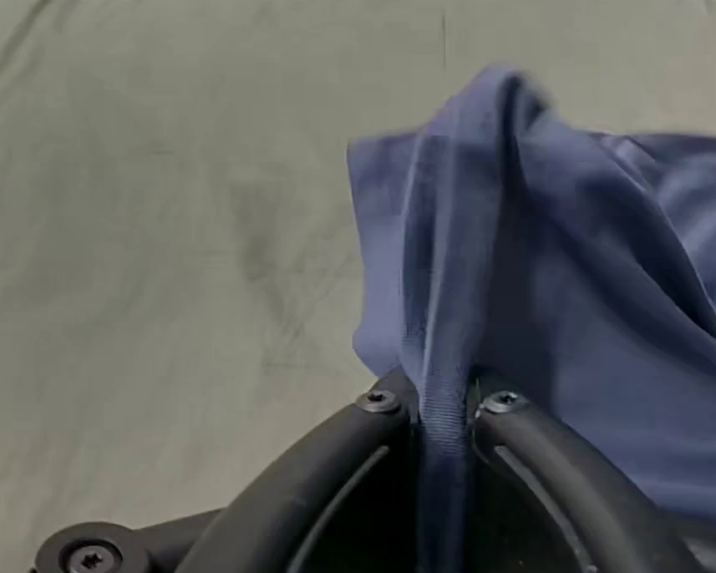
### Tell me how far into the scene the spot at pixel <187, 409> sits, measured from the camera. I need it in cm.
about 22.7 centimetres

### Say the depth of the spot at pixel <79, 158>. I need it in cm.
about 33.2 centimetres

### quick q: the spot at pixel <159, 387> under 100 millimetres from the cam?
nope

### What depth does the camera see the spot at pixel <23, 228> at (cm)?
about 29.1 centimetres

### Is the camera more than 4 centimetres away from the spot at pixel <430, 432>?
yep

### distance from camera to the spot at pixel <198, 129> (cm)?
about 35.0 centimetres

